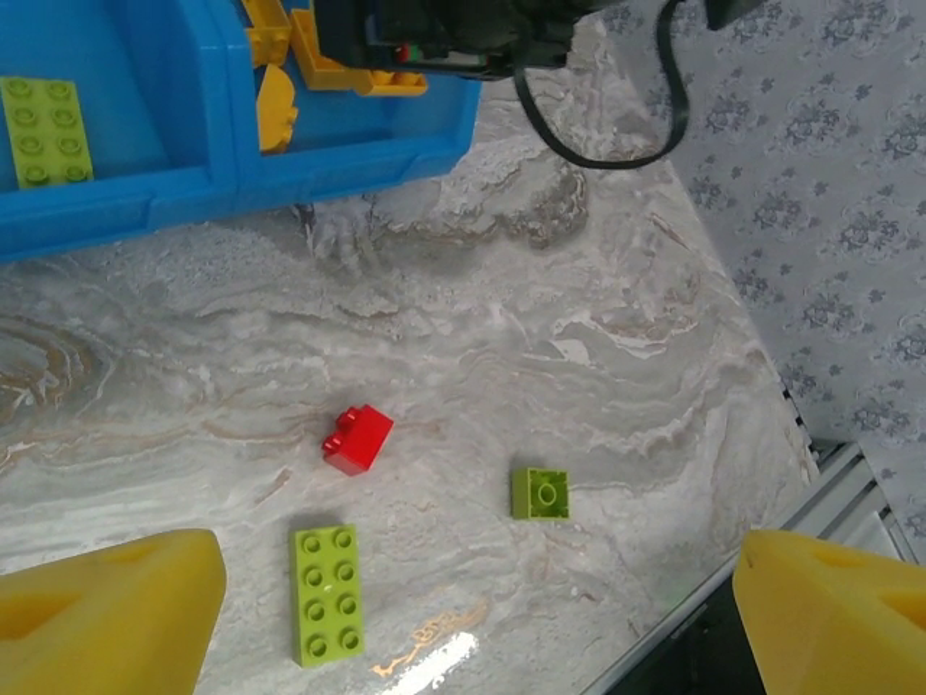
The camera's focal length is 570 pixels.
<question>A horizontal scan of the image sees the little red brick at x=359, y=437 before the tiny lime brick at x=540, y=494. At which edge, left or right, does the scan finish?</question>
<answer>Right.</answer>
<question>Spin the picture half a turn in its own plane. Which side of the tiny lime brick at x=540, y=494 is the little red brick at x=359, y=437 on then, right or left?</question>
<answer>Right.</answer>
